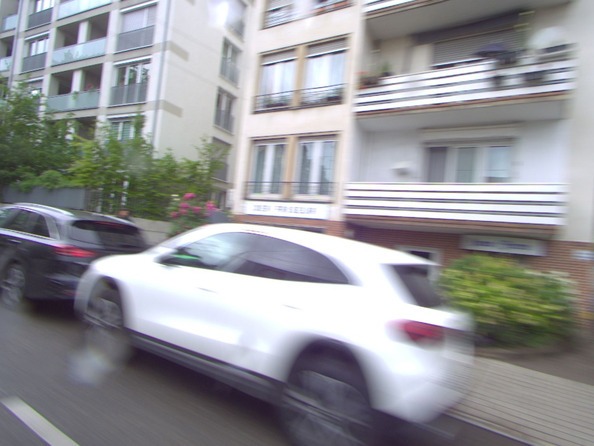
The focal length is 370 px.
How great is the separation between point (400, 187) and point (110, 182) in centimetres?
1240

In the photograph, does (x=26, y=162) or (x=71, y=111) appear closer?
(x=26, y=162)

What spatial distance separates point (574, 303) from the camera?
6.37 meters

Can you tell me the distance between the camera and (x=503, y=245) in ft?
27.4

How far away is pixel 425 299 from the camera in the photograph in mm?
3234

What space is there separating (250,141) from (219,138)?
1000cm

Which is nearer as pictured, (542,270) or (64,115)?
(542,270)

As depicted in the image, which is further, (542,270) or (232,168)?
(232,168)

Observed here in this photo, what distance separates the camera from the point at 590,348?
697 centimetres

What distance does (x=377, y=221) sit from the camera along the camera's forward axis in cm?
947

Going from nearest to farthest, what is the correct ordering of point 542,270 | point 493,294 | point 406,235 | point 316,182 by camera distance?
1. point 493,294
2. point 542,270
3. point 406,235
4. point 316,182

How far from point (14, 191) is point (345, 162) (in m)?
15.8

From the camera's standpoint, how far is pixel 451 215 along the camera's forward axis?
8.50 meters

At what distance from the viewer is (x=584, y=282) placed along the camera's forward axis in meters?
7.78

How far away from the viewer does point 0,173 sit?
668 inches

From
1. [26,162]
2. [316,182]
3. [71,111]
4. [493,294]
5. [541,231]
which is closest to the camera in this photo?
[493,294]

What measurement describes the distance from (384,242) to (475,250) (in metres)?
2.45

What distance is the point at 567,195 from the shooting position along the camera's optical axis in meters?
8.13

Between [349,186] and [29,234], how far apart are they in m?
7.04

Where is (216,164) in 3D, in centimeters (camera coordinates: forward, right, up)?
(1820, -391, 273)

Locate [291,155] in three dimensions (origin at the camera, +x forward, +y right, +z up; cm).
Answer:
(1124, -13, 198)

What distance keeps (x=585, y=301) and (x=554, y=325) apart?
8.03 ft

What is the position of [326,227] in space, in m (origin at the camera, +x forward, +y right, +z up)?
(10.24, 0.84, -0.12)
